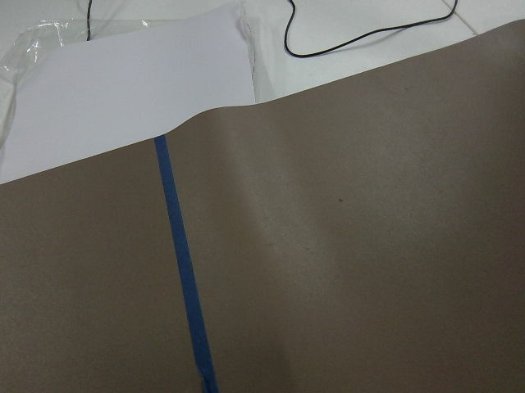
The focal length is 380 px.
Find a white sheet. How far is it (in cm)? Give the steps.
Location: (104, 94)
Edge pixels: (14, 121), (246, 49)
Size in pixels = √((246 - 14)² + (121 - 49)²) = 243 px
Physical size ≈ 32.7 cm
Distance from the camera = focal length · physical size / size in pixels = 380 · 32.7 / 243 = 51.1 cm
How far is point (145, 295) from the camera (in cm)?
26.2
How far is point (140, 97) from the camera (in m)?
0.499
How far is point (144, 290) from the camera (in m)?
0.263
